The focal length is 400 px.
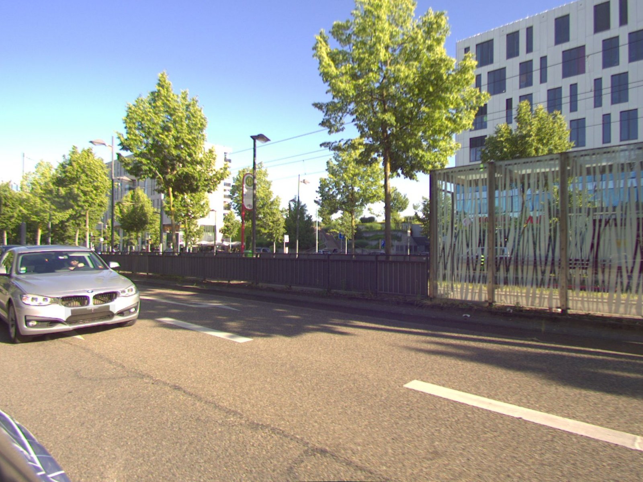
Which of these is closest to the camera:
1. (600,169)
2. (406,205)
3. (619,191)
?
(619,191)

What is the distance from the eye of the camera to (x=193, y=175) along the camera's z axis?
15.8 metres

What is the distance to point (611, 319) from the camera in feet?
19.1

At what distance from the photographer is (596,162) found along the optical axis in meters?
7.44

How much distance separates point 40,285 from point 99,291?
954mm

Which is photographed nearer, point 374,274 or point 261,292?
point 374,274

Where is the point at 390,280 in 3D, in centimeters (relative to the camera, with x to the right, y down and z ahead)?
(152, 83, 870)

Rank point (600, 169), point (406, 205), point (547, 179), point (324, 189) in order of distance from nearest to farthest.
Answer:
1. point (547, 179)
2. point (600, 169)
3. point (324, 189)
4. point (406, 205)

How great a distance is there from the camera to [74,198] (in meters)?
22.0

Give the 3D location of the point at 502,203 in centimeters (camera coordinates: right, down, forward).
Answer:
(327, -65, 706)

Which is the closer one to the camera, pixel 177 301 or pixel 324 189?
pixel 177 301

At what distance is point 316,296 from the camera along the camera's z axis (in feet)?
32.6

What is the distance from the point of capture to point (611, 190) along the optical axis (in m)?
6.02

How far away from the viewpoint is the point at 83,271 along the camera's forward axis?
834 cm

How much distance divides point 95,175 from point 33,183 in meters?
11.5

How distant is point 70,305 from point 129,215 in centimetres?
4054

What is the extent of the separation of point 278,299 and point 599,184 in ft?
23.5

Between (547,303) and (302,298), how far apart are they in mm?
5439

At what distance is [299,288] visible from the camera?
11.1 metres

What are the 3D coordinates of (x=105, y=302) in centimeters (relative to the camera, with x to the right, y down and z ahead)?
(-423, 117, 812)

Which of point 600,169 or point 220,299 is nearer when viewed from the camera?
point 600,169

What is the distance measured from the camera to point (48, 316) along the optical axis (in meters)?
7.33

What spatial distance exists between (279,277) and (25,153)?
1283 inches
